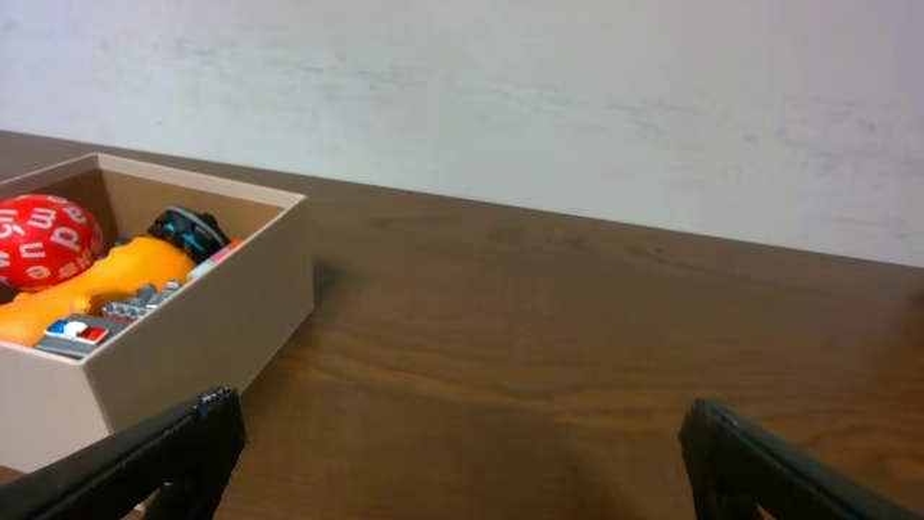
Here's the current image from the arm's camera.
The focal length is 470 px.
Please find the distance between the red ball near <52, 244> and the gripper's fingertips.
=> 31.6 centimetres.
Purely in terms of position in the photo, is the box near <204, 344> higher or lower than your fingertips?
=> Higher.
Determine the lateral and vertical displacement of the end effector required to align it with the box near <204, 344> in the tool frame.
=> Left: 14.0 centimetres, then down: 7.8 centimetres.
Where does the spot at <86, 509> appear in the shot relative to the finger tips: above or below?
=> Below.
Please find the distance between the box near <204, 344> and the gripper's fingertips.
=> 21.3 centimetres.
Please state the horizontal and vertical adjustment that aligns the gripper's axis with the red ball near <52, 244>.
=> Left: 25.0 centimetres, then down: 4.0 centimetres.
